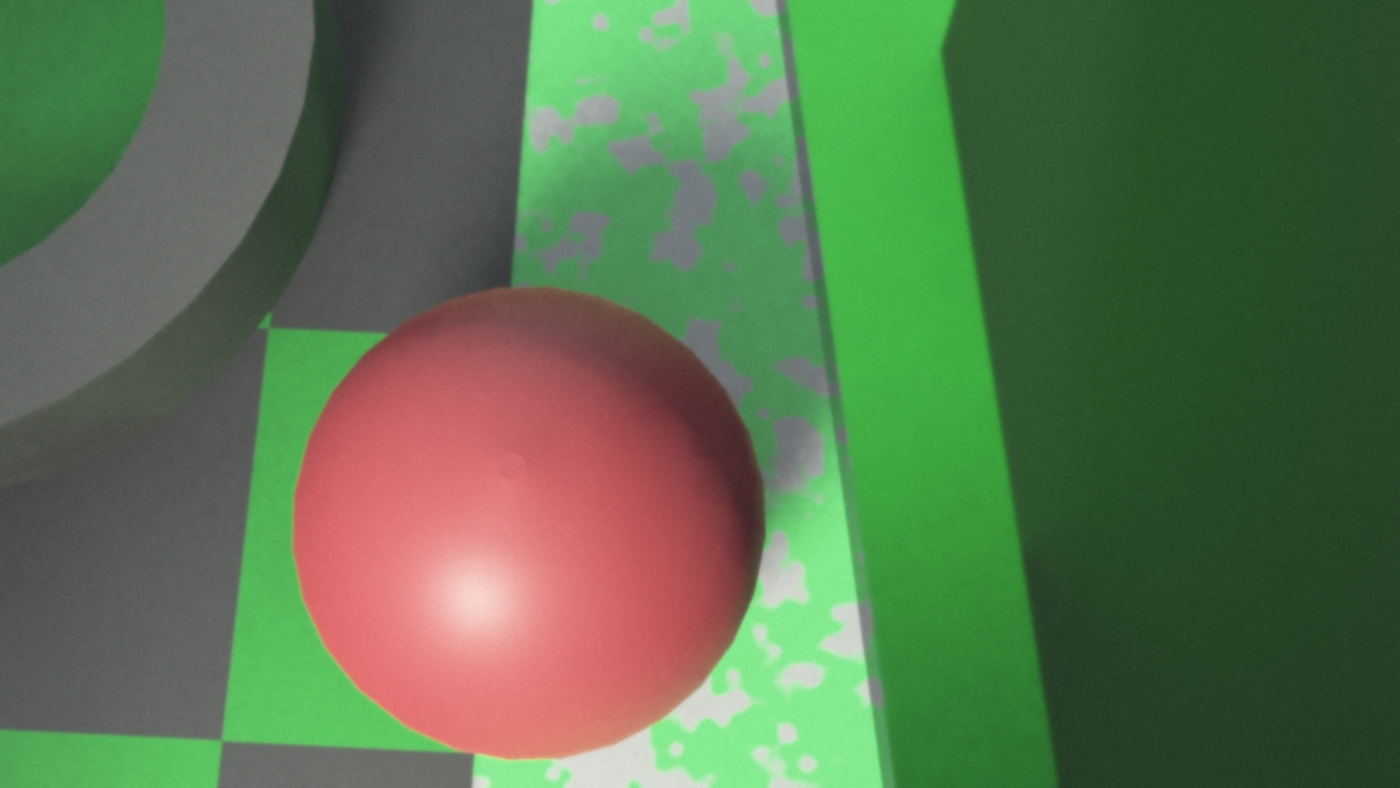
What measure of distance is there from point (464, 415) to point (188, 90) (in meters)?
0.074

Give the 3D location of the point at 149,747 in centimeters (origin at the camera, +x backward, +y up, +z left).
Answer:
(-25.0, -4.7, 7.2)

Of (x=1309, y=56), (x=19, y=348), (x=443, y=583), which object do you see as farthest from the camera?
(x=1309, y=56)

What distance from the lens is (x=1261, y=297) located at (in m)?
0.592

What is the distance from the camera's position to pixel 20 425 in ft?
0.788

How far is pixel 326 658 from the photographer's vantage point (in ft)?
0.833

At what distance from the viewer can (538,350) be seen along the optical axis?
0.210m

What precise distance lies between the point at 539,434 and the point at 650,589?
0.021m

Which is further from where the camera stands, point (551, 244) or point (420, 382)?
point (551, 244)

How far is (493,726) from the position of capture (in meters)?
0.212

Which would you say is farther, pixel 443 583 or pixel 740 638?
pixel 740 638

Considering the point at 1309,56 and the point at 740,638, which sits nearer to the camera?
the point at 740,638

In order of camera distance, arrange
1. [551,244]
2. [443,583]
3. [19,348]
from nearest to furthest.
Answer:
[443,583]
[19,348]
[551,244]

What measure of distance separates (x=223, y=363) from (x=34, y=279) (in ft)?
0.099

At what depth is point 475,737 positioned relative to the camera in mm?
215

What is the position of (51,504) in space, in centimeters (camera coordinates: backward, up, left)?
(-25.9, -1.5, 8.8)

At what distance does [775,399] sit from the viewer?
0.265m

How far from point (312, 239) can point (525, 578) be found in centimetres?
8.7

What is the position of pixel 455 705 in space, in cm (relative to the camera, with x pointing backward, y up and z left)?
(-21.0, -3.4, 2.7)

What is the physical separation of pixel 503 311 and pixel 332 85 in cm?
6.6

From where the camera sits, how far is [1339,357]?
533 millimetres

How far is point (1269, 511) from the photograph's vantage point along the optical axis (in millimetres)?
606

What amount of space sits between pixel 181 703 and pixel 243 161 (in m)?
0.072
